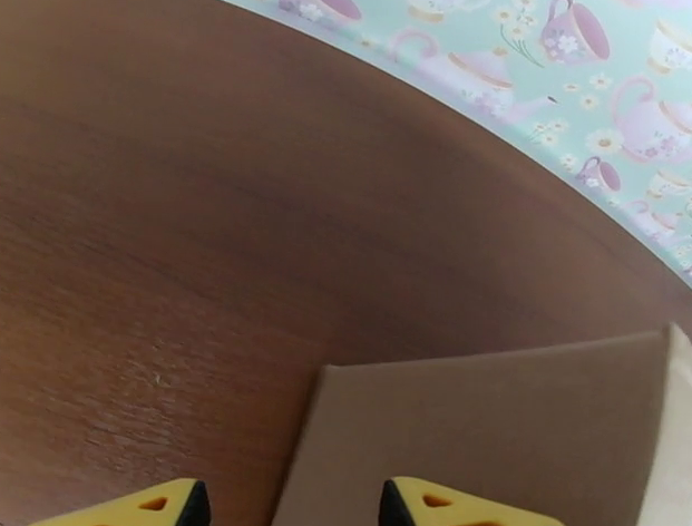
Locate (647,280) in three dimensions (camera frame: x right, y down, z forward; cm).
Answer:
(33.2, 1.9, 42.7)

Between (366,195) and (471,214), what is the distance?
0.268 ft

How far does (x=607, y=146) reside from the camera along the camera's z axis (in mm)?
373

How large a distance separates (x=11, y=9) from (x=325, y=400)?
0.277m

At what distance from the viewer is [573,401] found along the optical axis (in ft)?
0.359

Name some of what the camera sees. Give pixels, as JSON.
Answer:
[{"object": "box", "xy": [499, 445]}]

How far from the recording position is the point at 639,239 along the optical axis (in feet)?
1.512

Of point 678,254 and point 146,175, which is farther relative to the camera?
point 678,254

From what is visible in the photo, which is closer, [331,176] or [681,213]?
[331,176]

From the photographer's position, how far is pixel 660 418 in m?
0.084

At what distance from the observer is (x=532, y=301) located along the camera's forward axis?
0.311 metres

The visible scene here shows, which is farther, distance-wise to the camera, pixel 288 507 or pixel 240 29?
pixel 240 29

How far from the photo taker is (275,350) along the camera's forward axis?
0.216m

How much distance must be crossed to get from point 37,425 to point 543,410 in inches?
7.43

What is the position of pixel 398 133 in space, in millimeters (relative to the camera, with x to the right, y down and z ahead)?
(34, -81, 287)

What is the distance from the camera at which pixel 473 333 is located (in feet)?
0.908

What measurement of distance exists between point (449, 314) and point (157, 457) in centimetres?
17.7

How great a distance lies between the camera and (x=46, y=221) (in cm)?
17.7
